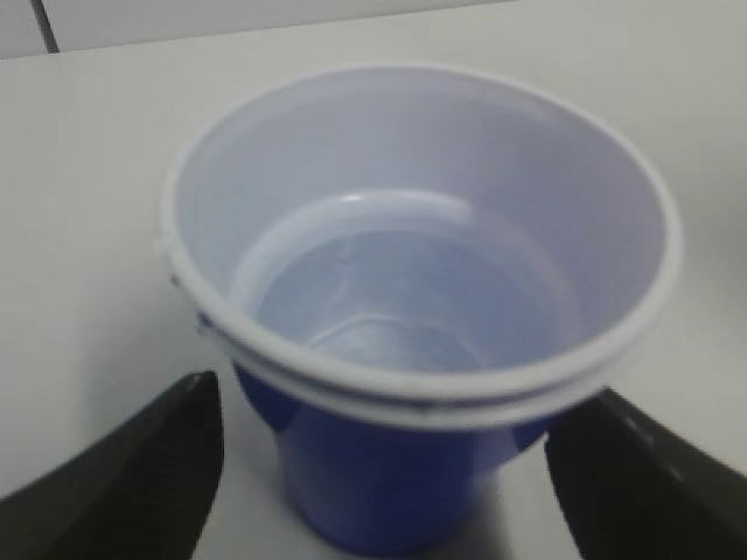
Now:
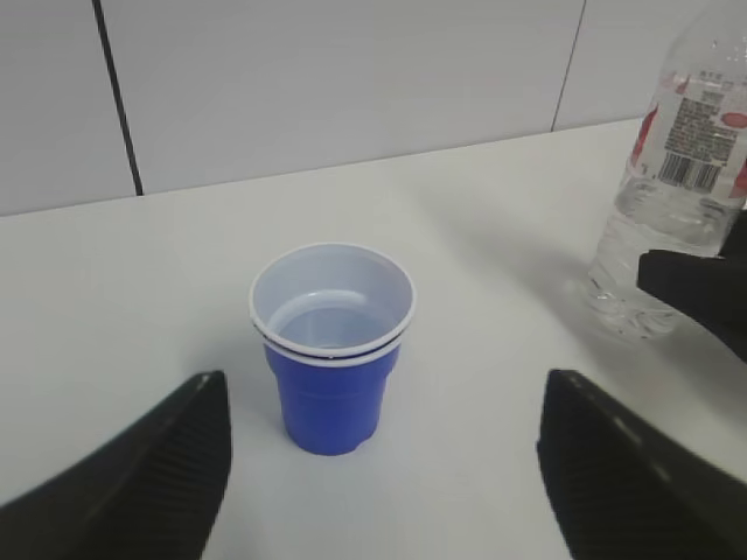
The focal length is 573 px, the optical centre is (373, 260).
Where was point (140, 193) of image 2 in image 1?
[54, 49]
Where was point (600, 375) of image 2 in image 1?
out of view
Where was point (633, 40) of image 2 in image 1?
out of view
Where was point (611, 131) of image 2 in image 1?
out of view
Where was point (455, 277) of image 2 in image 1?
hidden
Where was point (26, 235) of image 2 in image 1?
out of view
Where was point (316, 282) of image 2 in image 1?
[359, 167]
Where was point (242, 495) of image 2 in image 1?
out of view
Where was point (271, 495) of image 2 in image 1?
out of view
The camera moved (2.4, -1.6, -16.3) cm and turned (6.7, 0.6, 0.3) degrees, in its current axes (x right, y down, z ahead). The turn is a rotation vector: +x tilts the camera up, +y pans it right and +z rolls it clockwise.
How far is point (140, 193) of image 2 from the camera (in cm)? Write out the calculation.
Match in image 1: (54, 49)
Lens distortion: small
With the camera's turn undone = (54, 49) rotated by (-6.7, -0.6, -0.3) degrees = (56, 123)
Shift in x = 56 - 140 = -84 px
Pixels from centre = 56 - 373 = -317 px
Depth = (focal length · move right - pixels from centre · move ahead) / shift = (573 · 2.4 - (-317) · (-16.3)) / (-84) = (1375.2 - 5167.1) / (-84) = -3791.9 / (-84) = 45.1 cm
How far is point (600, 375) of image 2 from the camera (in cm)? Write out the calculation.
Match in image 1: out of view, so can't triangulate
Estimated depth ≈ 33.2 cm
